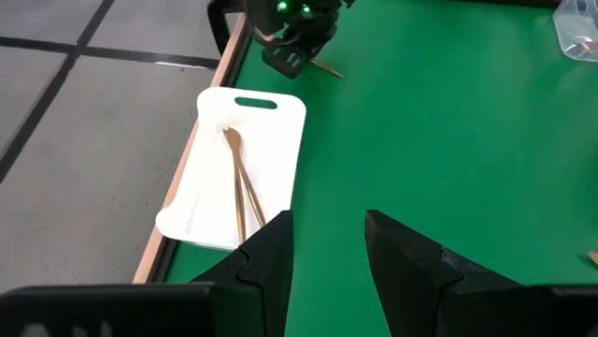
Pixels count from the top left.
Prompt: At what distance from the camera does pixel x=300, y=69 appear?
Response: ~15.9 in

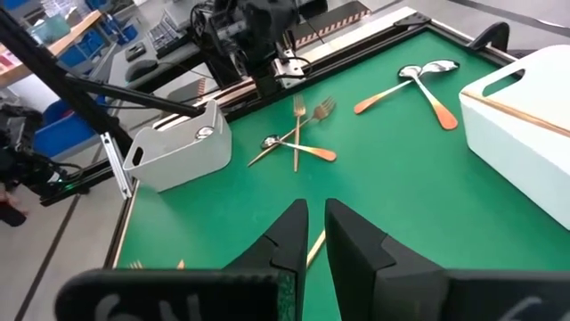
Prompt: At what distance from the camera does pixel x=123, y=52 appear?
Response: ~52.0 in

